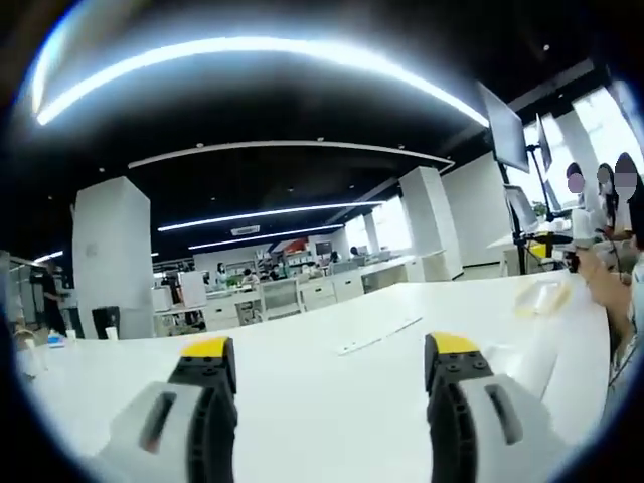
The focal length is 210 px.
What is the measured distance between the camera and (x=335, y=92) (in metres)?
2.021

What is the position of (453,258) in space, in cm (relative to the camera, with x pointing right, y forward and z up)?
(276.6, 408.7, -37.4)

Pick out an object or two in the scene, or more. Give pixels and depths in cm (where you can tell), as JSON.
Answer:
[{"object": "stand", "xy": [518, 239]}, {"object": "thin white strip", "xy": [377, 336], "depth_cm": 55.8}, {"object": "long white table", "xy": [302, 403], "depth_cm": 29.7}]

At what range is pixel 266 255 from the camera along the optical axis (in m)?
5.510

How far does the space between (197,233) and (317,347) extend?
5.591 m

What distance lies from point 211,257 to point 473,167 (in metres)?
7.092

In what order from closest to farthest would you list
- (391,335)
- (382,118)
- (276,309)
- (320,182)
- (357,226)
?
(391,335) < (276,309) < (382,118) < (320,182) < (357,226)

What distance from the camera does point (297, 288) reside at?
227.3 cm

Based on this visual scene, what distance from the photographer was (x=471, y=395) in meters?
0.046

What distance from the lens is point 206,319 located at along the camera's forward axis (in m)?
1.951

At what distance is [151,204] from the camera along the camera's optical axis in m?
3.031

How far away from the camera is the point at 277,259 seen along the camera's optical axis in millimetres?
5167

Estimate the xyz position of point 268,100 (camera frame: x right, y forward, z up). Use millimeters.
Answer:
(-662, 1922, 1569)

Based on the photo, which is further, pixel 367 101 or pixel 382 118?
pixel 382 118

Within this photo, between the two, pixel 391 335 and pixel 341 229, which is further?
pixel 341 229

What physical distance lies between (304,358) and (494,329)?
484 mm

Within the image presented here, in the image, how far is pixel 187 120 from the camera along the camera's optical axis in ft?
5.682

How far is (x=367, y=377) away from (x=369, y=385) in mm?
30
